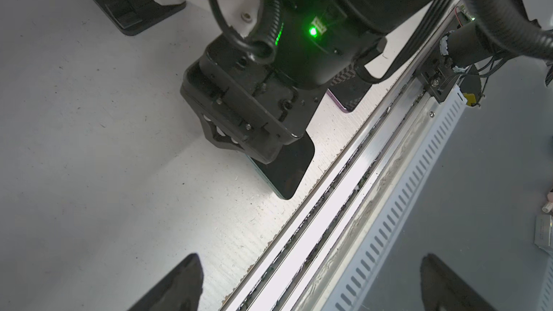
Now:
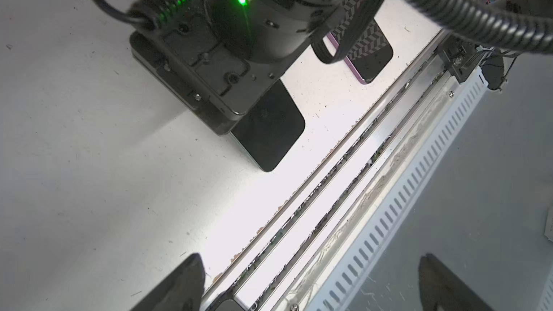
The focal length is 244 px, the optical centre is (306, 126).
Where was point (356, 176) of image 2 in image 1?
[344, 203]
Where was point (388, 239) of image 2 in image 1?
[380, 263]
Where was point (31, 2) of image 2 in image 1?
[18, 65]
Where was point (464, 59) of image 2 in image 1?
[441, 81]
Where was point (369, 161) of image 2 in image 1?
[356, 187]
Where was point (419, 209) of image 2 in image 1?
[408, 230]
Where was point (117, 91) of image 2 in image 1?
[103, 142]
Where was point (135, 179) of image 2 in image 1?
[123, 229]
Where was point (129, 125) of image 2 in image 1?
[116, 175]
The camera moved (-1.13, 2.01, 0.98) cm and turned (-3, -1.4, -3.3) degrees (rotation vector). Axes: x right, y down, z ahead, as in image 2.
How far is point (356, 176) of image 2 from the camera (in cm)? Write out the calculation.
In image 1: (344, 203)
Lens distortion: small, but non-square pixels can throw off triangulation
Depth ≈ 30.2 cm
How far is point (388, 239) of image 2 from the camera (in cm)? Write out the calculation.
In image 1: (380, 263)
Lens distortion: small, but non-square pixels can throw off triangulation
Depth ≈ 31.2 cm
